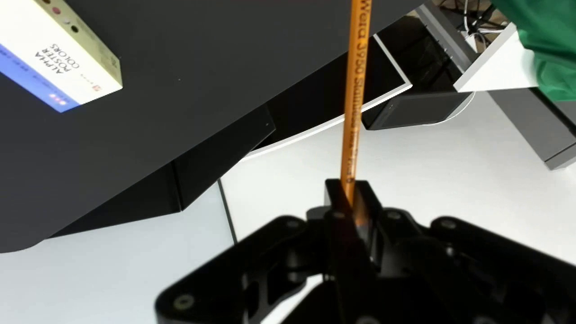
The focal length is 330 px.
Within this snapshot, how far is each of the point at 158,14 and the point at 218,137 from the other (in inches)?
24.23

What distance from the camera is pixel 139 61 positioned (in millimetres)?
377

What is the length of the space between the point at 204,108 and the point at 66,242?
2.468 ft

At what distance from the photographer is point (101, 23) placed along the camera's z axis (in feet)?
1.071

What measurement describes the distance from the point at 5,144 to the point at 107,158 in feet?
0.396

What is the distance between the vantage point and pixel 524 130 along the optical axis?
67.45 inches

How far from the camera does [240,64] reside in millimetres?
431

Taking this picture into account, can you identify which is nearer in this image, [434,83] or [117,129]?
[117,129]

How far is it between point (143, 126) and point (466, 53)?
70.6 centimetres

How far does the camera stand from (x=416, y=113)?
4.412ft

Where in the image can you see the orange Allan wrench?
(355,99)

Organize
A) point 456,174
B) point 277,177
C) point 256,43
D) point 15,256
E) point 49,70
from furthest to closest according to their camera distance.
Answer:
point 456,174 > point 277,177 > point 15,256 > point 256,43 > point 49,70

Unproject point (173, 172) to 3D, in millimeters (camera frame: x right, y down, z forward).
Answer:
(-382, 29, 1087)

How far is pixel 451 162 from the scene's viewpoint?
1511 millimetres

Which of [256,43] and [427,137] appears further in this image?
[427,137]

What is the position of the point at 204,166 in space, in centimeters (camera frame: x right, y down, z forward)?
(-25.2, 0.9, 98.5)

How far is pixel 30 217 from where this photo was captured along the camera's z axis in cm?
57.0

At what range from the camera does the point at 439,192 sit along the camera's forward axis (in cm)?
141.1
